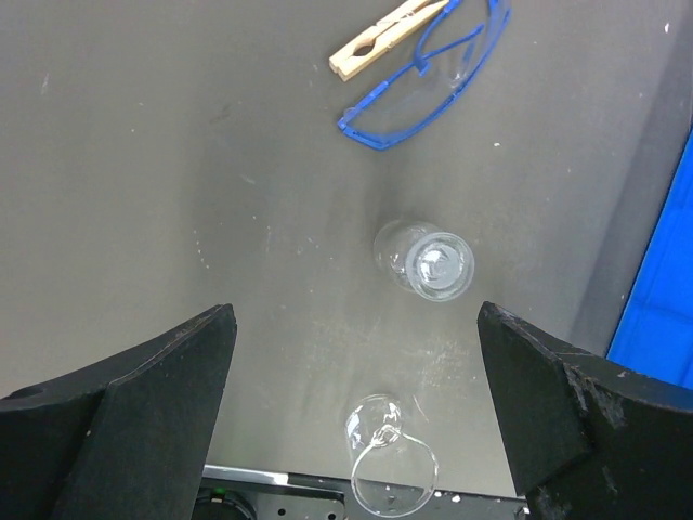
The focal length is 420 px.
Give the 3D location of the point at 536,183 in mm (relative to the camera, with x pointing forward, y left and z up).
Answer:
(326, -143, 60)

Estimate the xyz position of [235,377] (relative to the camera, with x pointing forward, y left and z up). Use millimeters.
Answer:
(319, 88, -88)

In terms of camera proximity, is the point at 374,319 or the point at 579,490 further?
the point at 374,319

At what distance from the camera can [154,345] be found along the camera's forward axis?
0.344 ft

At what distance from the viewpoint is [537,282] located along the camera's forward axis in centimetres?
33.8

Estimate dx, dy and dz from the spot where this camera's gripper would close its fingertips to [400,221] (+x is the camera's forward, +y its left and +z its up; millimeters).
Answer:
(167, -35, 48)

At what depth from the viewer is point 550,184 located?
32.8cm

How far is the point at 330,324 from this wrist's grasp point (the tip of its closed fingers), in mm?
176

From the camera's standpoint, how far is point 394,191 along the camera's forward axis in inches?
12.32

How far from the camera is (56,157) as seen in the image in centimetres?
28.0

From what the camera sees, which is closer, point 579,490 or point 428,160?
point 579,490

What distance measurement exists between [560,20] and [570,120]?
0.240 feet

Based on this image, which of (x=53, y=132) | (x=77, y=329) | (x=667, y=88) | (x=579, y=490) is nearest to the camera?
(x=579, y=490)

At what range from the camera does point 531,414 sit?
0.339 ft

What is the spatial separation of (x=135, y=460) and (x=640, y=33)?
1.354ft

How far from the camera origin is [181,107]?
0.286m

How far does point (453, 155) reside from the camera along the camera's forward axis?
315 mm

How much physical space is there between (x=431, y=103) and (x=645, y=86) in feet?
0.570

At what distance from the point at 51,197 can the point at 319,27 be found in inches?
8.53

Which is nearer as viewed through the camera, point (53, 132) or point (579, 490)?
point (579, 490)

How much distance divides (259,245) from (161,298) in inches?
3.13

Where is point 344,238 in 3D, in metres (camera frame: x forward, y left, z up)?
(0.313, 0.005, 0.016)

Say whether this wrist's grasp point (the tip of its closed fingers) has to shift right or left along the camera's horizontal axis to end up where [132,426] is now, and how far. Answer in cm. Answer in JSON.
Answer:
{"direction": "left", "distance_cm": 4.5}

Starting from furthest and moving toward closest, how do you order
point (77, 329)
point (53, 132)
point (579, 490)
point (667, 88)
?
point (667, 88) > point (77, 329) > point (53, 132) > point (579, 490)

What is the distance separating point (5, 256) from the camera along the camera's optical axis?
28.5 centimetres

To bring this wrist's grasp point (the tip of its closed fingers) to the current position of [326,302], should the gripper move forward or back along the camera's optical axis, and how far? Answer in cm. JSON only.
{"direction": "forward", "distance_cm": 17.0}

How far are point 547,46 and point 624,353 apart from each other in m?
0.247
